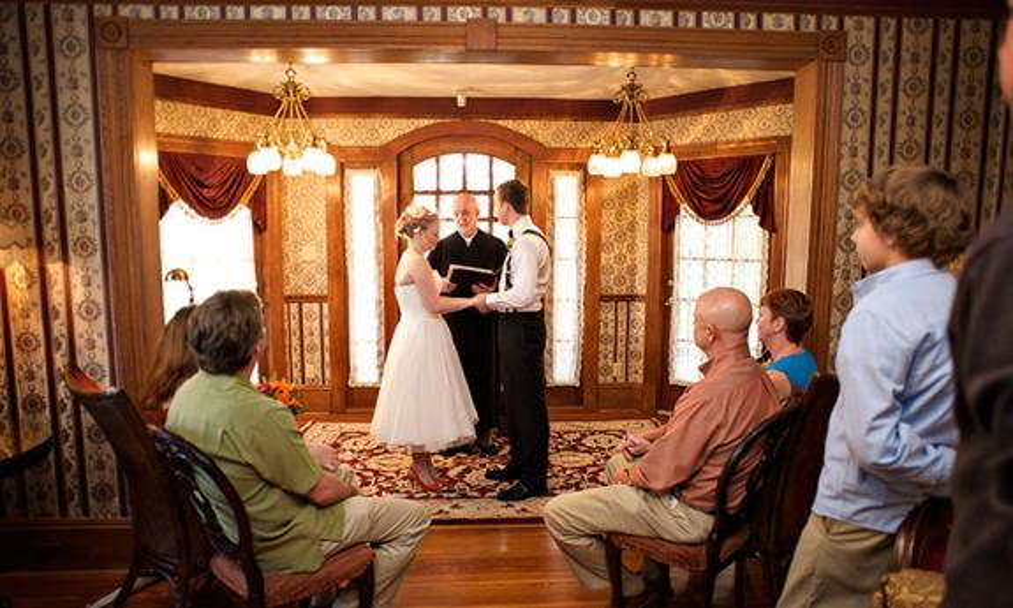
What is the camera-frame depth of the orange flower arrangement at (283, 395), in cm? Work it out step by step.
Edges: (260, 381), (303, 411)
True size parallel to the image plane ≈ 23.6 cm
Size in pixels = sqrt((303 - 260)^2 + (411 - 381)^2) = 52 px
Focal length ≈ 700 px
Depth = focal length * true size / size in pixels = 700 * 23.6 / 52 = 317.7 cm
